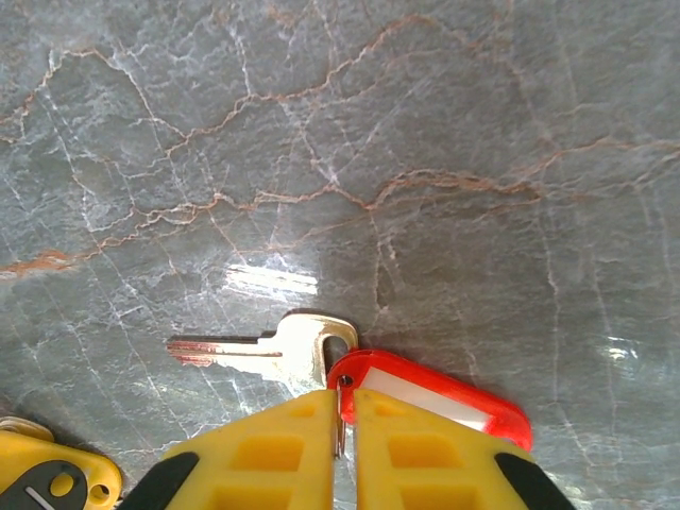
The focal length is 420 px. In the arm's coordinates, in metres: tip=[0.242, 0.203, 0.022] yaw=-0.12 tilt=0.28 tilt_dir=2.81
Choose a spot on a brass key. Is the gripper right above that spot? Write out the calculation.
Brass key: at (267, 349)
Where the gripper would land: (354, 384)
Offset right in the image: about -0.022 m
Offset up in the image: about 0.006 m
Image right, in the arm's axes = (cos(yaw), sin(yaw)) = (cos(-0.12), sin(-0.12)) = (0.993, -0.120)
Image up, in the arm's axes = (-sin(yaw), cos(yaw)) = (0.120, 0.993)
Move = offset right * image right + offset up * image up = -0.022 * (0.993, -0.120) + 0.006 * (0.120, 0.993) = (-0.021, 0.009) m
New position = tip + move = (0.242, 0.203) + (-0.021, 0.009) = (0.221, 0.212) m
Length of the move = sqrt((-0.021)^2 + 0.009^2) = 0.023 m
Lined up (within 0.02 m)? 0.023 >= 0.02, so no
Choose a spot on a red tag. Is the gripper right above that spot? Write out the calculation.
Red tag: at (436, 394)
Where the gripper would land: (354, 384)
Offset right in the image: about 0.019 m
Offset up in the image: about 0.003 m
Image right, in the arm's axes = (cos(yaw), sin(yaw)) = (cos(-0.12), sin(-0.12)) = (0.993, -0.120)
Image up, in the arm's axes = (-sin(yaw), cos(yaw)) = (0.120, 0.993)
Move = offset right * image right + offset up * image up = 0.019 * (0.993, -0.120) + 0.003 * (0.120, 0.993) = (0.019, 0.001) m
New position = tip + move = (0.242, 0.203) + (0.019, 0.001) = (0.261, 0.204) m
Length of the move = sqrt(0.019^2 + 0.001^2) = 0.019 m
Lined up (within 0.02 m)? 0.019 < 0.02, so yes
